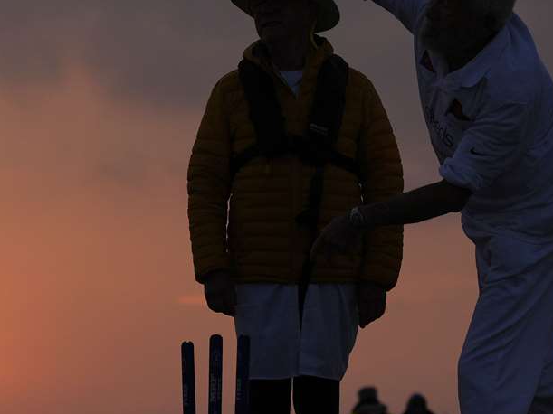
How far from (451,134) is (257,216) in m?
0.95

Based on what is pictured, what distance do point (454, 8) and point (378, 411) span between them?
12.5 metres

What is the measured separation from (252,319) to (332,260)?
401 millimetres

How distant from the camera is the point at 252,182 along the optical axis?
297 inches

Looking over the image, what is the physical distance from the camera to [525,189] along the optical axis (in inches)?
274

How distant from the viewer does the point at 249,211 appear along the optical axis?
7544 mm

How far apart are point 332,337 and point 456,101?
3.91 ft

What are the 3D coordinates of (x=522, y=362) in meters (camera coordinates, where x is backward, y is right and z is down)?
(-7.03, 0.92, 0.58)

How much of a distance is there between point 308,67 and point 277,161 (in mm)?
437

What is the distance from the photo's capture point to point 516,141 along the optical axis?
6731mm

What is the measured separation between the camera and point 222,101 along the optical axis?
7689 millimetres

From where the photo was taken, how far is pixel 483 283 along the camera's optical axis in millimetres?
7110

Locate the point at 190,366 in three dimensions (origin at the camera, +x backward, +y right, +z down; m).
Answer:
(-8.00, -0.37, 0.68)

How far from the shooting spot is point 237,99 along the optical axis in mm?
7680

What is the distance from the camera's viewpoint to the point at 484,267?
23.4 ft

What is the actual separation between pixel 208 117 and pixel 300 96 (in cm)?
39

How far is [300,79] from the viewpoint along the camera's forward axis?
25.3 ft

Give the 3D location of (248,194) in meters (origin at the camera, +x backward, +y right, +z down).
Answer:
(-7.56, -0.11, -0.05)
